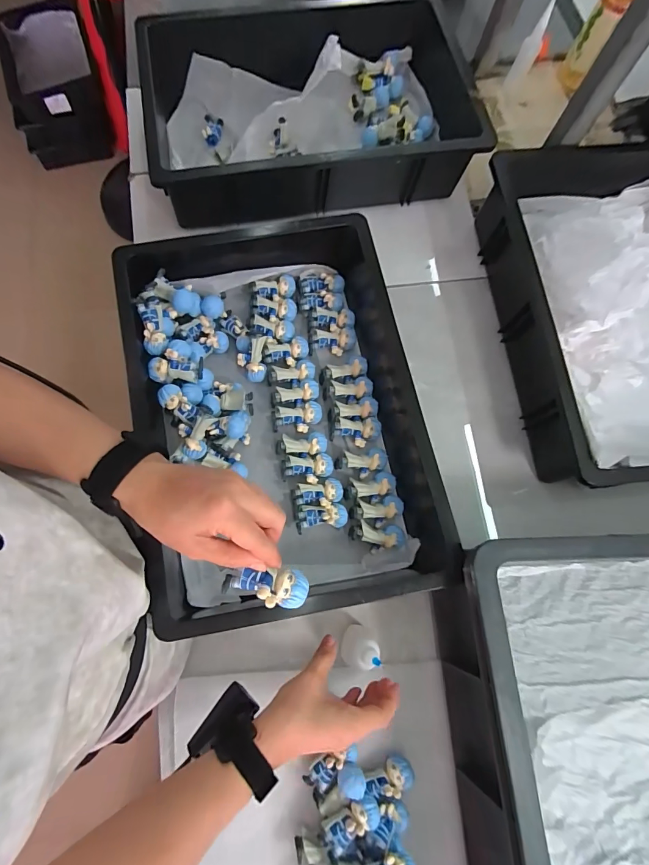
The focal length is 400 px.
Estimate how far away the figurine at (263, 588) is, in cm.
29.2
